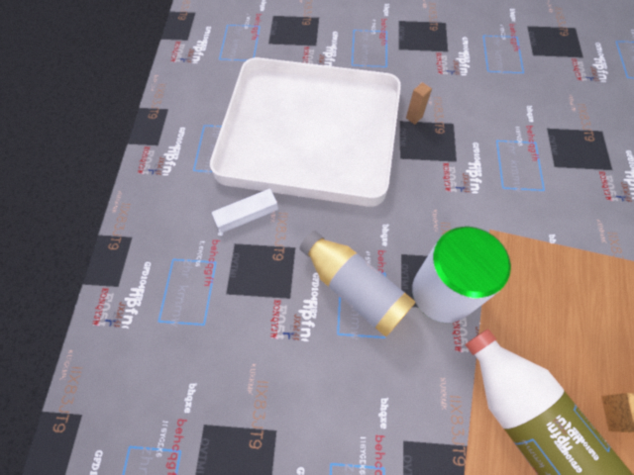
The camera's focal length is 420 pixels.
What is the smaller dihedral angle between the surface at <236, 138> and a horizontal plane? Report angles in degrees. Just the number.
0
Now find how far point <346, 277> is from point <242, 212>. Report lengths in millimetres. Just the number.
163
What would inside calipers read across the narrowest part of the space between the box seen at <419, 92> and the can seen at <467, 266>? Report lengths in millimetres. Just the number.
215
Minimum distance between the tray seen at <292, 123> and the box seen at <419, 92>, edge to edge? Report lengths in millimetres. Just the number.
15
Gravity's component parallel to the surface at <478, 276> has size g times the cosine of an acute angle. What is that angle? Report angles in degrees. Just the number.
90
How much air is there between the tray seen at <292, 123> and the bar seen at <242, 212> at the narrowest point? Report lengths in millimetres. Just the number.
5
